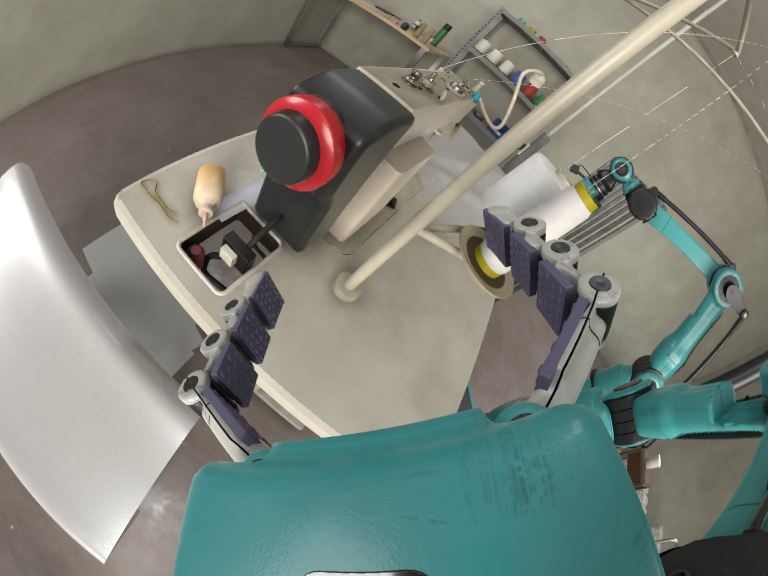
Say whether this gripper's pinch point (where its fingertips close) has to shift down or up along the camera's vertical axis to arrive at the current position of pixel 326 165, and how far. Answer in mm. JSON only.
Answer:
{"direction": "up", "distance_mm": 82}

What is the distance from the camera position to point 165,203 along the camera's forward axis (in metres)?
0.289

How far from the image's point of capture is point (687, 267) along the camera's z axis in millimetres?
1990

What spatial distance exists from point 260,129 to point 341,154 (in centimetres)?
7.4

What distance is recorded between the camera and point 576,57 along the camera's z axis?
1.584 m

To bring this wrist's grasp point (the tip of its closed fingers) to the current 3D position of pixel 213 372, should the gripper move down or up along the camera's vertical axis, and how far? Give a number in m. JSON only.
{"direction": "down", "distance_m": 0.047}

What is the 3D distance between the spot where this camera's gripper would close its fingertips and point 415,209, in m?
0.457

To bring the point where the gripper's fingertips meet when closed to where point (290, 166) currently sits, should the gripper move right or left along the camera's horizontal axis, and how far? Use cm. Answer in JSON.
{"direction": "left", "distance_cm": 7.2}

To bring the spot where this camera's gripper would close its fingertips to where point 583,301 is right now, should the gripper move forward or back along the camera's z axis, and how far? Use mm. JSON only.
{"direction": "back", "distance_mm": 78}

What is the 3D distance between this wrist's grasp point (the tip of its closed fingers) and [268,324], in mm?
66

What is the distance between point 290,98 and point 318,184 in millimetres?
79

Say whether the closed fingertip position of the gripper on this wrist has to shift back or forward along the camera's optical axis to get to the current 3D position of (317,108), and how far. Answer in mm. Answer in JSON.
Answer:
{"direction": "forward", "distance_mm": 40}

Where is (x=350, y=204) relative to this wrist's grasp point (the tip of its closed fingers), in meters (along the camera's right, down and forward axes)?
(-0.041, -0.096, 0.228)

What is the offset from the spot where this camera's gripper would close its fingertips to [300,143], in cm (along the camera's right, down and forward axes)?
(-5.9, -9.3, 4.6)

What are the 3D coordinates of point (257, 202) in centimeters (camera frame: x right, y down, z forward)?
(-16.6, -11.2, 34.6)

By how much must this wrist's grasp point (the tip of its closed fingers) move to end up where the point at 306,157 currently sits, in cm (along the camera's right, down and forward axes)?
(-5.5, -8.3, 5.2)

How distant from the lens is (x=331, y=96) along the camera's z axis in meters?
0.209

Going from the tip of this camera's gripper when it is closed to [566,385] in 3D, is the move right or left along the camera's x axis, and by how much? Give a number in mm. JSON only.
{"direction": "right", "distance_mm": 48}

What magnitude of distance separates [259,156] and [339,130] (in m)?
0.076

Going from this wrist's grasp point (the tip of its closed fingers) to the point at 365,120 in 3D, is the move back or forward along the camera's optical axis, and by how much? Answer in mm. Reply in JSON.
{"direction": "forward", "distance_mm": 67}
